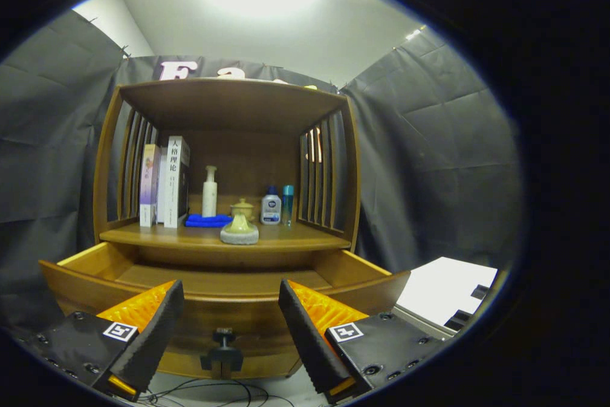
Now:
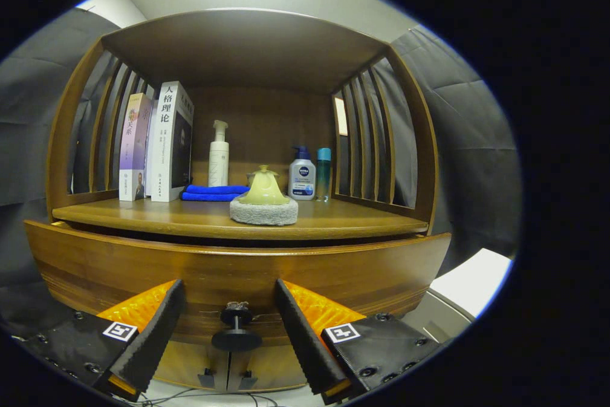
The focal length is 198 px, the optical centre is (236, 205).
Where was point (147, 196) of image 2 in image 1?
[158, 222]
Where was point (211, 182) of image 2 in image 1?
[204, 213]
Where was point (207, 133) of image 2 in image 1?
[200, 171]
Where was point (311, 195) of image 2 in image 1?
[277, 221]
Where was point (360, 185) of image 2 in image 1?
[315, 212]
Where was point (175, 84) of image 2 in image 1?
[179, 139]
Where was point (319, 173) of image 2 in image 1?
[284, 205]
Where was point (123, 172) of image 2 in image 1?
[143, 205]
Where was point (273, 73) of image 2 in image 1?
[253, 123]
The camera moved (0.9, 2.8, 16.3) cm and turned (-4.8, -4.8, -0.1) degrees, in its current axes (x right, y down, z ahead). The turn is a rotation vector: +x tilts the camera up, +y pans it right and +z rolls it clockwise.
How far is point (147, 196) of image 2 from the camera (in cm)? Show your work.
Match in image 1: (158, 222)
Lens distortion: too large to triangulate
Estimated depth ≈ 37.0 cm
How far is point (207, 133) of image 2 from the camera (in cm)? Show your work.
Match in image 1: (200, 171)
Lens distortion: too large to triangulate
Estimated depth ≈ 49.0 cm
